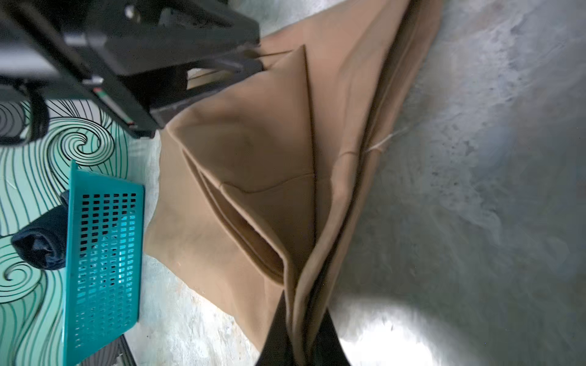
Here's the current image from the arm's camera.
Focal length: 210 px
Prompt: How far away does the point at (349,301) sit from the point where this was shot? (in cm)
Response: 11.2

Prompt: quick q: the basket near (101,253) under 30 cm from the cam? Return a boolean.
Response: False

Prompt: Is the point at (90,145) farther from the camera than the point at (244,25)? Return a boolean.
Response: True

